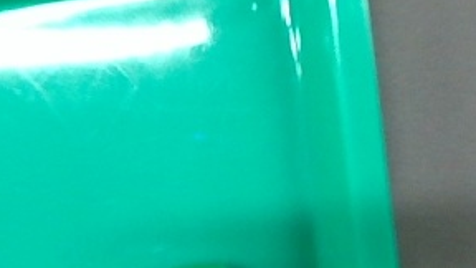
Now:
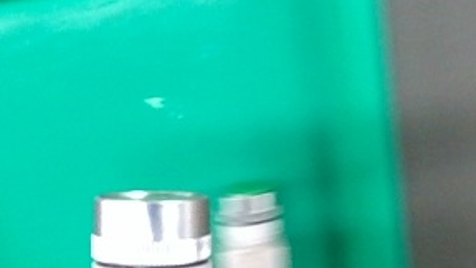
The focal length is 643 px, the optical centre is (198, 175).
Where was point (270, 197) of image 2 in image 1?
out of view
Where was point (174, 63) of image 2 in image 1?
[110, 106]
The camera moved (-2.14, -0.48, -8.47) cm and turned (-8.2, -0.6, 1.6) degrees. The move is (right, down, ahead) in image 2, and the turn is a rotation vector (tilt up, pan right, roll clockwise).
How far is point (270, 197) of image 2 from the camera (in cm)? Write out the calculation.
Same point in image 1: out of view, so can't triangulate
Depth ≈ 32.8 cm
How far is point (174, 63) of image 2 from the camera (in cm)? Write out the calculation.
Same point in image 1: (110, 106)
Lens distortion: small
Corrected for the turn = (110, 106) rotated by (8.2, 0.6, -1.6) degrees = (111, 13)
Shift in x = 111 - 174 = -63 px
Pixels from centre = 111 - 198 = -87 px
Depth = (focal length × move right - pixels from centre × move ahead) / shift = (643 × (-2.14) - (-87) × (-8.47)) / (-63) = (-1376.02 - 736.89) / (-63) = -2112.91 / (-63) = 33.5 cm
